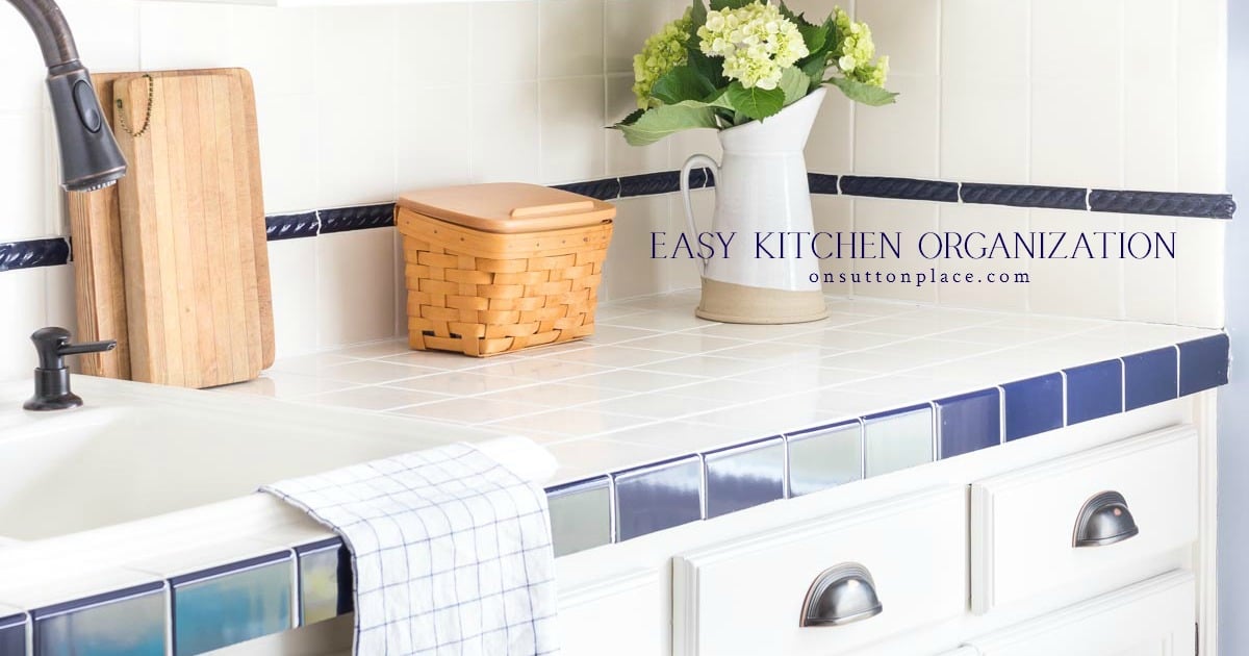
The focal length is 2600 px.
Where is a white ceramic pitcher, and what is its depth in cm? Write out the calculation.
Pixel: (754, 212)
Opposite edges: (754, 323), (768, 118)
Span in the image = sqrt((768 - 754)**2 + (323 - 118)**2) = 205 px
Real span ~ 24.5 cm
Depth = focal length * real span / span in the image = 2600 * 24.5 / 205 = 310.7 cm
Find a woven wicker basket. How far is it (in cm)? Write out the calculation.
Pixel: (499, 282)
Opposite edges: (408, 285), (598, 282)
Span in the image = sqrt((598 - 408)**2 + (285 - 282)**2) = 190 px
Real span ~ 21.5 cm
Depth = focal length * real span / span in the image = 2600 * 21.5 / 190 = 294.2 cm
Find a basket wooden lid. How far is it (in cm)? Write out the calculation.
Pixel: (508, 207)
Opposite edges: (399, 202), (613, 212)
Span in the image = sqrt((613 - 399)**2 + (212 - 202)**2) = 214 px
Real span ~ 24.3 cm
Depth = focal length * real span / span in the image = 2600 * 24.3 / 214 = 295.2 cm
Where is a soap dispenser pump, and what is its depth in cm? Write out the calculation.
Pixel: (56, 369)
Opposite edges: (42, 411), (69, 331)
Span in the image = sqrt((69 - 42)**2 + (411 - 331)**2) = 84 px
Real span ~ 8.2 cm
Depth = focal length * real span / span in the image = 2600 * 8.2 / 84 = 253.8 cm
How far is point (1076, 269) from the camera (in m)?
3.138
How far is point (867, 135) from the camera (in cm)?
330.9
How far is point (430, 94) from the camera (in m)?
3.013
